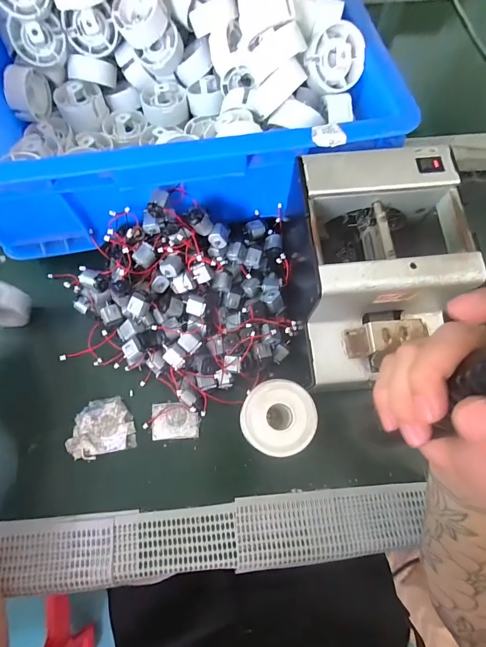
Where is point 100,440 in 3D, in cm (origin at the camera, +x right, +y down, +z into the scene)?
(-14.2, 11.7, 35.2)

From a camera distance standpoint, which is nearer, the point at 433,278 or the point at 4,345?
the point at 433,278

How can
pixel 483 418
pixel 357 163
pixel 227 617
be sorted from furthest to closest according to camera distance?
1. pixel 227 617
2. pixel 357 163
3. pixel 483 418

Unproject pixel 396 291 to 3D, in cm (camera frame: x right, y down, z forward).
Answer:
(11.3, -2.4, 26.0)

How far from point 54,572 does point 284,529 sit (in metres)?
0.21

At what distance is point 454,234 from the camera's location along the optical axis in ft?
0.93

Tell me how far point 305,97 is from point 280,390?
0.30 m

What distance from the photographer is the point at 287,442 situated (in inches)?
11.76

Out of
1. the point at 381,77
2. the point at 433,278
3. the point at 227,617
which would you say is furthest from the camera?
the point at 227,617

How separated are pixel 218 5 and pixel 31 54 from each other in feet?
0.69

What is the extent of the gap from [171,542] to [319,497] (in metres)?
0.15

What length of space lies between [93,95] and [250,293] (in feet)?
1.04

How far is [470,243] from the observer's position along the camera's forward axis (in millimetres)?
266

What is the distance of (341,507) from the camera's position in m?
0.34

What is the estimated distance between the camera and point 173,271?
1.136ft

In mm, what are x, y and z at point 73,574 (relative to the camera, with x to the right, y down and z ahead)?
(-151, 224, 315)

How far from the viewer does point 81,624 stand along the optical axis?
0.84 m

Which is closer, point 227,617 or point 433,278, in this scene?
point 433,278

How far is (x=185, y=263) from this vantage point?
352 millimetres

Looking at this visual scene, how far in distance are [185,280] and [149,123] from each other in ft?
0.74

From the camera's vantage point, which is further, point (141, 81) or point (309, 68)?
point (141, 81)

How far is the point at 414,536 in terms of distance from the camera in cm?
31.5

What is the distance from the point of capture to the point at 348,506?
13.13 inches
